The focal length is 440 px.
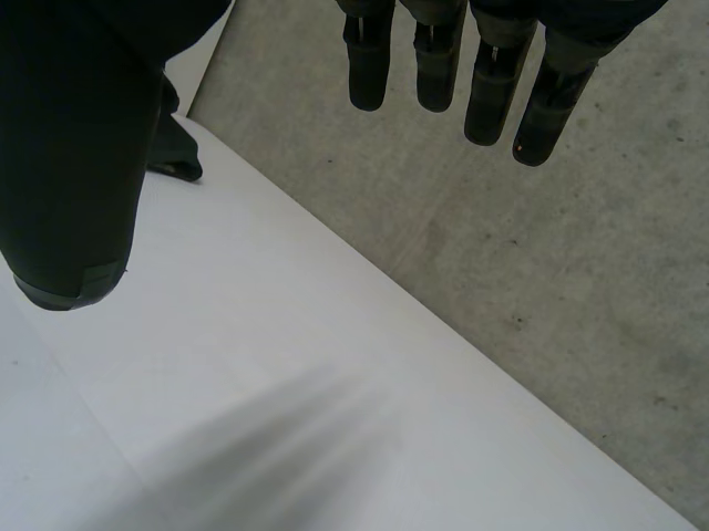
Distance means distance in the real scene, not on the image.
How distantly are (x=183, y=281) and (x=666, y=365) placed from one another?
1.997 ft

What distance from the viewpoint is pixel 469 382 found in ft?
1.837

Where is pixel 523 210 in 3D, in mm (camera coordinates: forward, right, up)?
(644, 255, 76)

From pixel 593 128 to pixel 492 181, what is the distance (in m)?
0.149

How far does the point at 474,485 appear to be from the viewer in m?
0.382

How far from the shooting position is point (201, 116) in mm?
939

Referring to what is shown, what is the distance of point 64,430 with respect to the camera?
0.234 m

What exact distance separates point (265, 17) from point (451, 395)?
2.525ft

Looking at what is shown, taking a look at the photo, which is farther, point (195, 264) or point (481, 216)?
point (481, 216)

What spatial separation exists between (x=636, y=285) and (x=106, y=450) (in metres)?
0.626

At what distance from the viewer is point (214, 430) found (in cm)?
28.4

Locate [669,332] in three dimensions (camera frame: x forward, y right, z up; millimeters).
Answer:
(568, 419, -93)

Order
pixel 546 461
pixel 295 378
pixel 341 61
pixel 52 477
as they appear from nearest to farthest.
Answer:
pixel 52 477 < pixel 295 378 < pixel 546 461 < pixel 341 61

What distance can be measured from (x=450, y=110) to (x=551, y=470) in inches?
20.43

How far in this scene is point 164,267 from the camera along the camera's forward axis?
1.331ft

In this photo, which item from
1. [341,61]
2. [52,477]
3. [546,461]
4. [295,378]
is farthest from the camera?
[341,61]

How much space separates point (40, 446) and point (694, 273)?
0.687 meters

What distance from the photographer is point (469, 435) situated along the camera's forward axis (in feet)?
1.470

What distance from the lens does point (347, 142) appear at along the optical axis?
0.775m

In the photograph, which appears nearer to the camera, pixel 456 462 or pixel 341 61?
pixel 456 462

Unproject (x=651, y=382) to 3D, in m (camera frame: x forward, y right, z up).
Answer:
(0.581, 0.405, -0.162)

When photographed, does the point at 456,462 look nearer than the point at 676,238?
Yes

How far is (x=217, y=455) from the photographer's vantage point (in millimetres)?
271
